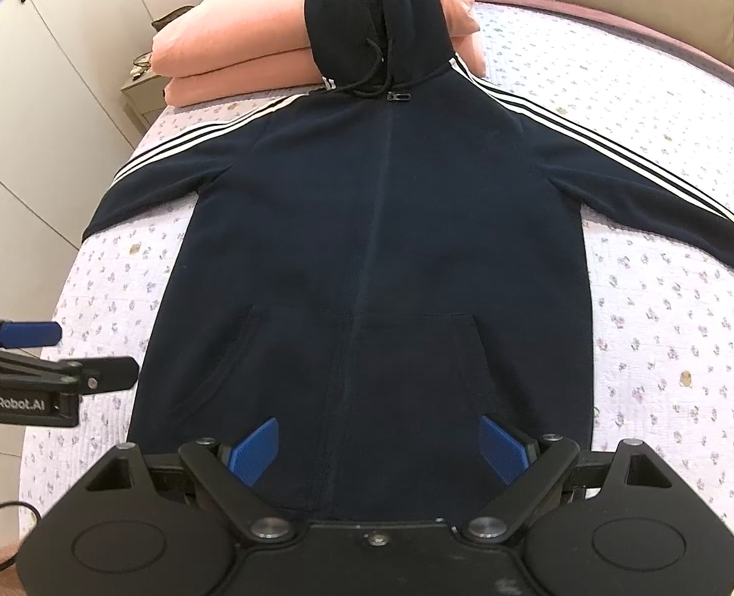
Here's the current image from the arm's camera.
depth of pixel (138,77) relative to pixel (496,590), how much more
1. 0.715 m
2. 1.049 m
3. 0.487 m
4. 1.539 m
2.

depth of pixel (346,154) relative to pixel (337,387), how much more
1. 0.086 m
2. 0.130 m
2.

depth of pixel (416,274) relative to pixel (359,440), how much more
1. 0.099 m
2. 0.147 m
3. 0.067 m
3.

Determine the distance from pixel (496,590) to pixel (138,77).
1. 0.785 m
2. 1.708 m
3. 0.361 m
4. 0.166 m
2.

